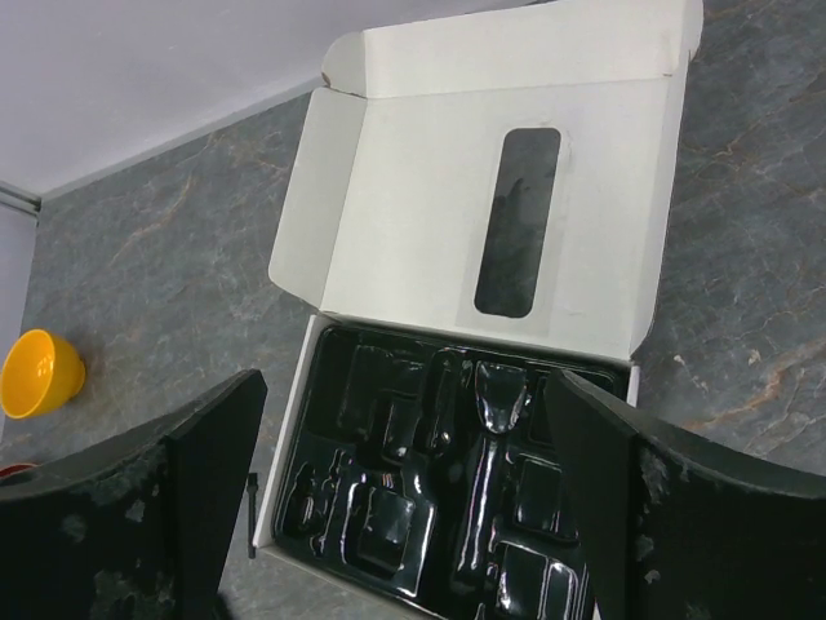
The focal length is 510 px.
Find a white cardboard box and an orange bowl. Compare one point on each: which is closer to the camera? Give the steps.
White cardboard box: at (491, 220), depth ≈ 39.6 cm
Orange bowl: at (39, 372), depth ≈ 65.7 cm
Compare the depths: 39.6 < 65.7
Answer: white cardboard box
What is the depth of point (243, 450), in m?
0.132
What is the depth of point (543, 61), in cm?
39.3
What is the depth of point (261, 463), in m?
0.513
